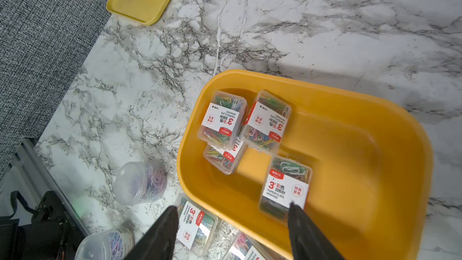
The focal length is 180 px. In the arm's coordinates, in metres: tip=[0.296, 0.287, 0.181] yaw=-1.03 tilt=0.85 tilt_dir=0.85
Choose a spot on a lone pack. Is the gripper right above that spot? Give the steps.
Lone pack: at (284, 181)
Where the gripper would land: (271, 198)
Offset right in the picture ≈ 0.017 m
Offset up in the picture ≈ 0.018 m
Picture right, in the arm's axes = (cos(yaw), sin(yaw)) = (cos(-1.03), sin(-1.03)) = (0.515, -0.857)
Picture up, in the arm's axes = (-sin(yaw), cos(yaw)) = (0.857, 0.515)
Move = offset right × picture right + offset up × picture up = 0.017 × (0.515, -0.857) + 0.018 × (0.857, 0.515) = (0.024, -0.005) m
Goal = tip + move = (0.296, 0.287) + (0.024, -0.005) = (0.320, 0.282) m
Distance to move = √(0.024² + (-0.005)²) = 0.025 m
Lined up (within 0.02 m)? 0.025 ≥ 0.02, so no
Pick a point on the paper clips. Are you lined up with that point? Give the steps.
Paper clips: at (266, 122)
Where the gripper would land: (271, 198)
Offset right in the picture ≈ 0.001 m
Offset up in the picture ≈ 0.087 m
Picture right, in the arm's axes = (cos(yaw), sin(yaw)) = (cos(-1.03), sin(-1.03)) = (0.515, -0.857)
Picture up, in the arm's axes = (-sin(yaw), cos(yaw)) = (0.857, 0.515)
Move = offset right × picture right + offset up × picture up = 0.001 × (0.515, -0.857) + 0.087 × (0.857, 0.515) = (0.075, 0.044) m
Goal = tip + move = (0.296, 0.287) + (0.075, 0.044) = (0.371, 0.331) m
Distance to move = √(0.075² + 0.044²) = 0.087 m
Lined up (within 0.02 m)? 0.087 ≥ 0.02, so no
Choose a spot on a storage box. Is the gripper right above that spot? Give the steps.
Storage box: at (385, 181)
Where the gripper would land: (271, 198)
Offset right in the picture ≈ 0.123 m
Offset up in the picture ≈ 0.019 m
Picture right, in the arm's axes = (cos(yaw), sin(yaw)) = (cos(-1.03), sin(-1.03)) = (0.515, -0.857)
Picture up, in the arm's axes = (-sin(yaw), cos(yaw)) = (0.857, 0.515)
Move = offset right × picture right + offset up × picture up = 0.123 × (0.515, -0.857) + 0.019 × (0.857, 0.515) = (0.080, -0.096) m
Goal = tip + move = (0.296, 0.287) + (0.080, -0.096) = (0.376, 0.191) m
Distance to move = √(0.080² + (-0.096)²) = 0.125 m
Lined up (within 0.02 m)? 0.125 ≥ 0.02, so no
